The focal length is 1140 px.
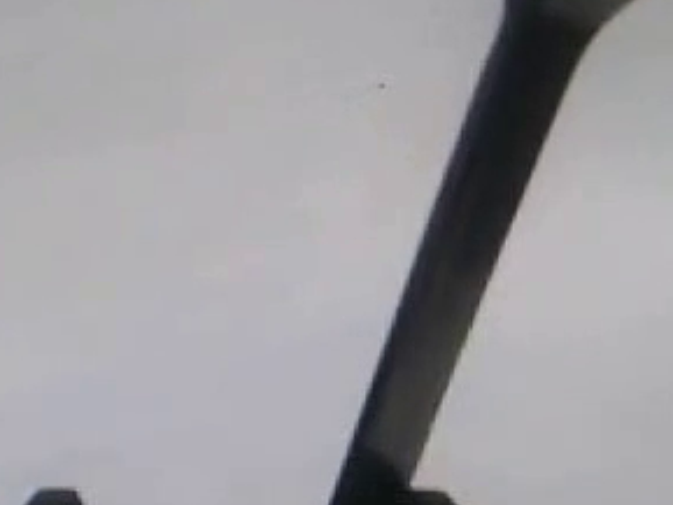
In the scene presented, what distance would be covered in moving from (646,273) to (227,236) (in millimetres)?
163

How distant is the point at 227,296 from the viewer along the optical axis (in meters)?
0.448

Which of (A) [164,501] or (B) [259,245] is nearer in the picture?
(A) [164,501]

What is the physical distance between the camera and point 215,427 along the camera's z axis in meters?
0.402

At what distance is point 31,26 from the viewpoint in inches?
23.55

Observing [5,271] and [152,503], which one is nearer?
[152,503]

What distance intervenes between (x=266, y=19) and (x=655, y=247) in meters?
0.242

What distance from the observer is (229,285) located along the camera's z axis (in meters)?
0.453

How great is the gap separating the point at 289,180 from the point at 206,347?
99mm

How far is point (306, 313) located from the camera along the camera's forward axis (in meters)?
0.437

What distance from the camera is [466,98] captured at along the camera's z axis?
1.709 feet

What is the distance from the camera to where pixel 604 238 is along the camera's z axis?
44.7 centimetres

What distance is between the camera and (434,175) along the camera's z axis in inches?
19.14

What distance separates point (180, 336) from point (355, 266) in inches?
2.93

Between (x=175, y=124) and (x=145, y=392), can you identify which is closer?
(x=145, y=392)

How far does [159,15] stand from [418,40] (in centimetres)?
14.0

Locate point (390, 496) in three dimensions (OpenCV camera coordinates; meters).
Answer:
(0.005, 0.025, 0.116)

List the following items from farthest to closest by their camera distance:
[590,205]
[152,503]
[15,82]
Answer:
[15,82], [590,205], [152,503]

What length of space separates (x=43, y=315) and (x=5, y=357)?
0.024 metres

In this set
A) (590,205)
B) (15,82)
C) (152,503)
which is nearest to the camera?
(152,503)

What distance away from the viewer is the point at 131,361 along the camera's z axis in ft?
1.401

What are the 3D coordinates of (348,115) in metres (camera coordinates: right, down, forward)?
(0.005, -0.062, 0.524)

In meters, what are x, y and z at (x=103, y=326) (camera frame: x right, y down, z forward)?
(-0.091, 0.029, 0.440)
